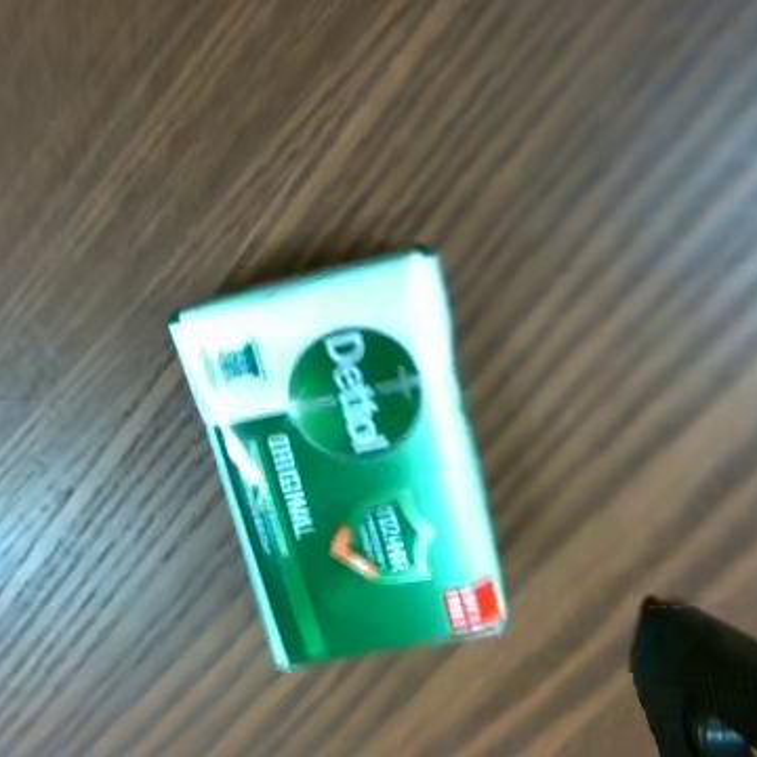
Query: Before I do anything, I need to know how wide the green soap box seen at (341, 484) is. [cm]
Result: Around 5.5cm across.
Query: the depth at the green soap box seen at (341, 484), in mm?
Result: 146mm or so.
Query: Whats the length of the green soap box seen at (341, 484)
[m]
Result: About 0.085m.
